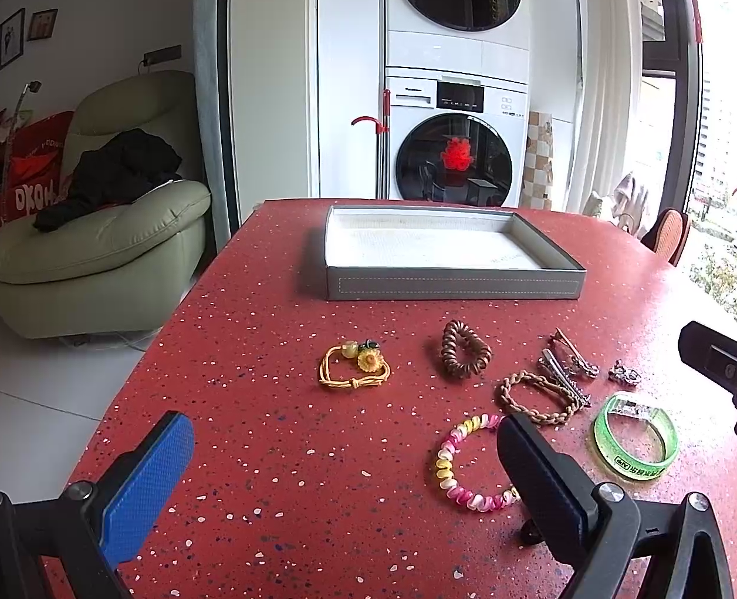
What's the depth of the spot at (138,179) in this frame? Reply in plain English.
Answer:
Looking through the camera, the spot at (138,179) is about 40.8 in away.
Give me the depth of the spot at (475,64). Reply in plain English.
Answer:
The spot at (475,64) is at a depth of 46.1 in.
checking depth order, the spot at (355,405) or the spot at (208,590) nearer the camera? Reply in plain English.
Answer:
Between the spot at (355,405) and the spot at (208,590), the lens is nearest to the spot at (208,590).
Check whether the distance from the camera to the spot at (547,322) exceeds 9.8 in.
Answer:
yes
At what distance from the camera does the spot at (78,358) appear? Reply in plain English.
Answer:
The distance between the lens and the spot at (78,358) is 38.9 in.
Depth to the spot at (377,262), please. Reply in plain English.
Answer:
In this image, the depth of the spot at (377,262) is roughly 16.8 in.
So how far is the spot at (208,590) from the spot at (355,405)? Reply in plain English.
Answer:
The vector from the spot at (208,590) to the spot at (355,405) has a length of 6.1 in.
